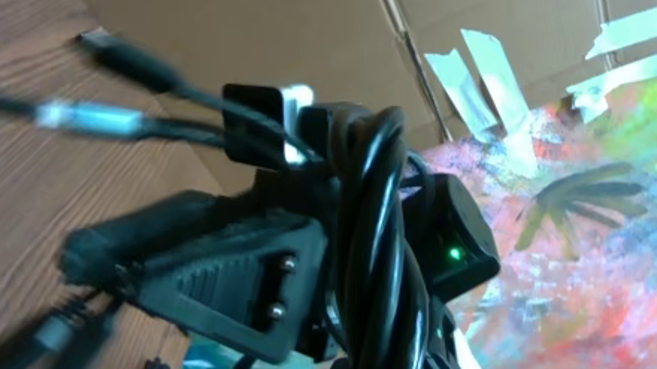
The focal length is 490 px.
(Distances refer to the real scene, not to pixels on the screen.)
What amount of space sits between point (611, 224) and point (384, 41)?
0.662 m

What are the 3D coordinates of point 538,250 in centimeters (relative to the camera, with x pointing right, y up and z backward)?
(48.8, -15.2, -107.3)

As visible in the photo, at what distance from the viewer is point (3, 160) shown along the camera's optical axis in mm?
577

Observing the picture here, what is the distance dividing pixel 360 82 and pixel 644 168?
2.007ft

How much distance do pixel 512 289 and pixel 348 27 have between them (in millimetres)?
744

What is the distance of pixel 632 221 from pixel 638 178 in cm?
12.0

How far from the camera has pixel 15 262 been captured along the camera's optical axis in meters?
0.543

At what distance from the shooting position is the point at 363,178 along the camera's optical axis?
8.8 cm

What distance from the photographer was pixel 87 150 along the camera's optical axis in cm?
69.4

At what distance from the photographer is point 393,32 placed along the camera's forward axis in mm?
811

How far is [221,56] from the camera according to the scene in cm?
84.5

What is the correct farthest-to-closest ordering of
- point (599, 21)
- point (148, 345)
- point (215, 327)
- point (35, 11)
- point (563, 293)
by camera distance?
point (563, 293) → point (599, 21) → point (35, 11) → point (148, 345) → point (215, 327)

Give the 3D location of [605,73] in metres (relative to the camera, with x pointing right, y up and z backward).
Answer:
(0.496, 0.199, -0.826)

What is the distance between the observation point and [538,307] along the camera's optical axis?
3.872 feet

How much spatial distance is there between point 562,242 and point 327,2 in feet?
2.398

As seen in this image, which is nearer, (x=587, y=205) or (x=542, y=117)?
(x=542, y=117)

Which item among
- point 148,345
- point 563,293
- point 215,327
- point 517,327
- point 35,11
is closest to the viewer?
point 215,327

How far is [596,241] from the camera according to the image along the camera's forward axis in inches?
41.27

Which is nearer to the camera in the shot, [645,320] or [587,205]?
[587,205]

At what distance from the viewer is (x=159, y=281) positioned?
17.0cm

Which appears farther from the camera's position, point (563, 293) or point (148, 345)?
point (563, 293)

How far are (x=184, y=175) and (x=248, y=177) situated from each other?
131 millimetres

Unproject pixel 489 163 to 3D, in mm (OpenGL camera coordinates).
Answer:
(323, 42, -948)
